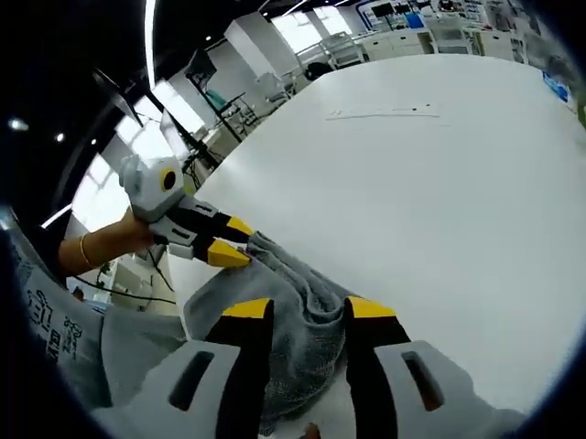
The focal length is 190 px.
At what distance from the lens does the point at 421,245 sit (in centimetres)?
16.7

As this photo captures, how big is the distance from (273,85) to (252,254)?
3579 mm

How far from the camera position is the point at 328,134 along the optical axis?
40.1 cm

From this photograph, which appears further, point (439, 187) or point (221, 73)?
point (221, 73)

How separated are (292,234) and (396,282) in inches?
6.19

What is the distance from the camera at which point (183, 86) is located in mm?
3320

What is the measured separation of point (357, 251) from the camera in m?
0.204

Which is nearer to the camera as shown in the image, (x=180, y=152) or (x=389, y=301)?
(x=389, y=301)

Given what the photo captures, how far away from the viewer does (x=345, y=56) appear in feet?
6.556

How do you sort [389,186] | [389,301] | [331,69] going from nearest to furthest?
[389,301], [389,186], [331,69]

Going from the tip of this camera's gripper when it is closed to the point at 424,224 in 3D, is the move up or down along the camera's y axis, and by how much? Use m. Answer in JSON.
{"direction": "up", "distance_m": 0.044}

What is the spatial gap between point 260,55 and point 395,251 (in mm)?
4652

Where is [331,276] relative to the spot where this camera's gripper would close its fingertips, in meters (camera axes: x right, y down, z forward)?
(0.020, 0.013, 0.074)

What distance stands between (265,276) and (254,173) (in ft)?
1.127

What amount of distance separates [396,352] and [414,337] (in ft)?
0.352

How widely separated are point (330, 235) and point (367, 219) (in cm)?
4.9

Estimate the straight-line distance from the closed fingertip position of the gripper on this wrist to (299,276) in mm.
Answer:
48

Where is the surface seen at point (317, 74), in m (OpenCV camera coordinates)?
(0.190, -1.847, 2.085)

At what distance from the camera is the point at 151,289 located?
2310mm

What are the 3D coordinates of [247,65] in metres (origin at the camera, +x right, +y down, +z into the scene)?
(-1.449, -3.905, 3.842)

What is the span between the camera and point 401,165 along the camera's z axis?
0.788 feet

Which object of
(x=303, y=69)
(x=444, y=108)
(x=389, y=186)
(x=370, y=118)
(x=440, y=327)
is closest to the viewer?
(x=440, y=327)

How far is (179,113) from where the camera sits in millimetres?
3532

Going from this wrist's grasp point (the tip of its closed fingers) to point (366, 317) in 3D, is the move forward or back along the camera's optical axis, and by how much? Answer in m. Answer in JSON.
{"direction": "back", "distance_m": 0.047}

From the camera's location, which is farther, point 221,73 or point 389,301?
point 221,73

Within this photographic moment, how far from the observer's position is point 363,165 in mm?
282

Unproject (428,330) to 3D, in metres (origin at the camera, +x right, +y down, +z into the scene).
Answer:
(0.106, 0.099, 0.116)
